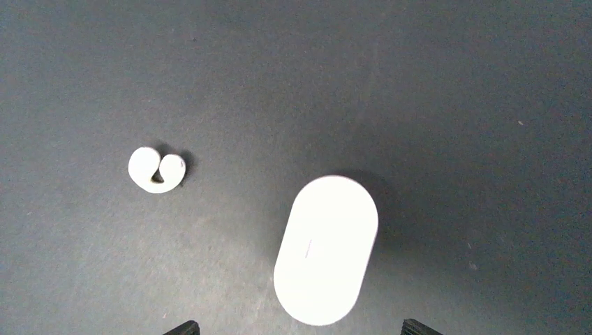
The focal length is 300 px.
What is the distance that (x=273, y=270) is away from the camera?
154 mm

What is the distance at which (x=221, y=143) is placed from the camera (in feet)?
0.529

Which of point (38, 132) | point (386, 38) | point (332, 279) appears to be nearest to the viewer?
point (332, 279)

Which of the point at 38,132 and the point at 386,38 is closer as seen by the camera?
the point at 386,38

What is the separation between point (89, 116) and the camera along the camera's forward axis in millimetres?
172

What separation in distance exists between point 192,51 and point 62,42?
82 mm

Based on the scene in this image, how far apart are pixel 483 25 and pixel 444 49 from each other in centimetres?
2.2

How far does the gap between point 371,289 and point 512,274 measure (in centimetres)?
6.6

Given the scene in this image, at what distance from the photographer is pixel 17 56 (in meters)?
0.180

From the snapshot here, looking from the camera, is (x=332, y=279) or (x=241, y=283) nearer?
(x=332, y=279)

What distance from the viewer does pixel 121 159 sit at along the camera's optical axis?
0.168 m

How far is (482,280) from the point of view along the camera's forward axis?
143 millimetres

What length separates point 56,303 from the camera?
167mm

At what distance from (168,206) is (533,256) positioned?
18.3 centimetres

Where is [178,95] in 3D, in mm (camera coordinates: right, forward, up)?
(-63, 166, 40)

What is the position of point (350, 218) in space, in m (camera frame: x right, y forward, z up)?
(0.026, 0.136, -0.022)

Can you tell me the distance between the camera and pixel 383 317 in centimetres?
14.7

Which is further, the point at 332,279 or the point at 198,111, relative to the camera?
the point at 198,111

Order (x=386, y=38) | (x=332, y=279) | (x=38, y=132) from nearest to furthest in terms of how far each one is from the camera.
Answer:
1. (x=332, y=279)
2. (x=386, y=38)
3. (x=38, y=132)

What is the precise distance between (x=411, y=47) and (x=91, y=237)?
200 millimetres

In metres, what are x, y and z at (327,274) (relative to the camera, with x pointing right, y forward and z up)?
(0.016, 0.134, -0.047)

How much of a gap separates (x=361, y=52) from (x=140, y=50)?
4.82 inches

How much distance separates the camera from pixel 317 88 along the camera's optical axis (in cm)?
15.7
